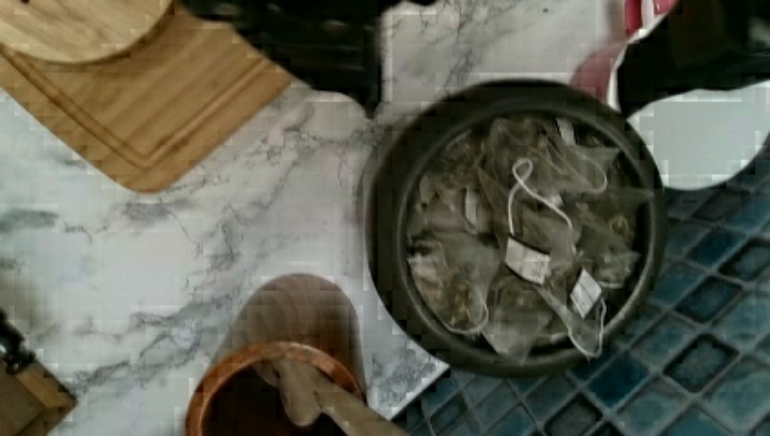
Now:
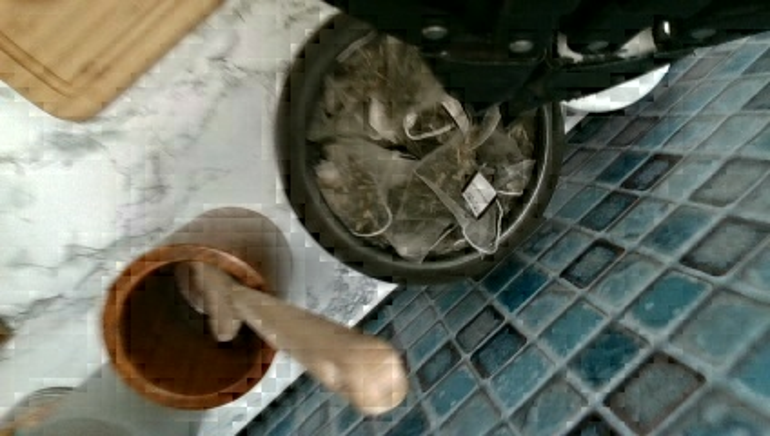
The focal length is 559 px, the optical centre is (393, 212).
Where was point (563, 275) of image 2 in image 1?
[668, 372]
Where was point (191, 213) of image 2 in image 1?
[260, 280]
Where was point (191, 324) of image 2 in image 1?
[262, 398]
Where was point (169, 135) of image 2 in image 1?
[241, 203]
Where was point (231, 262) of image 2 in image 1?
[322, 360]
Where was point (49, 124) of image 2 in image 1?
[122, 195]
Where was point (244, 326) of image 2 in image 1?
[323, 415]
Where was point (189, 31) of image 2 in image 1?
[266, 104]
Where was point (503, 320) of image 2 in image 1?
[602, 417]
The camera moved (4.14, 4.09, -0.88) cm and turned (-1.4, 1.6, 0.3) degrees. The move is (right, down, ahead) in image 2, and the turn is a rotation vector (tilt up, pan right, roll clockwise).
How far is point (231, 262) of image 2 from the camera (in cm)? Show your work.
Match in image 1: (322, 360)
Lens distortion: small
Without the rotation = (322, 360) rotated by (1.4, -1.6, -0.3) degrees = (307, 346)
Disparity in y = 346 - 262 = 84 px
Pixels from centre = 346 - 212 = 134 px
Depth = (focal length * move down - pixels from centre * move ahead) / disparity = (559 * 4.09 - 134 * (-0.88)) / 84 = (2286.31 - (-117.92)) / 84 = 2404.23 / 84 = 28.6 cm
